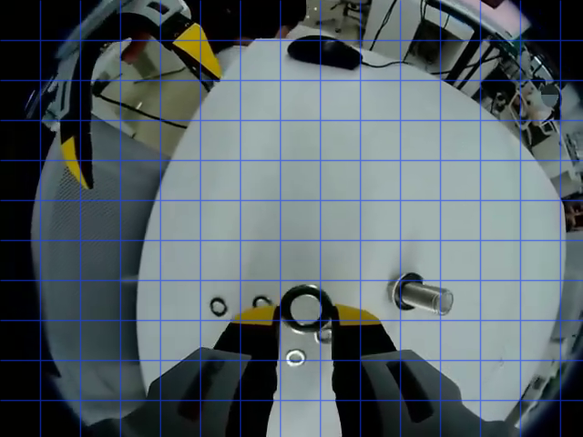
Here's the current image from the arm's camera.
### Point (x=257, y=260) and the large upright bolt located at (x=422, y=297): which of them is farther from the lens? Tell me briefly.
Farther: point (x=257, y=260)

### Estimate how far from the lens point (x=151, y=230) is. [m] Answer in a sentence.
The camera is 0.173 meters from point (x=151, y=230).

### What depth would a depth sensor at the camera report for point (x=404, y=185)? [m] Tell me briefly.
Roughly 0.172 meters from the viewpoint.

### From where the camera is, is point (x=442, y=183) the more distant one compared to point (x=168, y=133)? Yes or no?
no

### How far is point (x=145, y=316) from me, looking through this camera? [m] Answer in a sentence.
I'd say 0.156 meters.

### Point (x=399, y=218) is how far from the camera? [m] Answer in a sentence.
That's 0.166 meters.

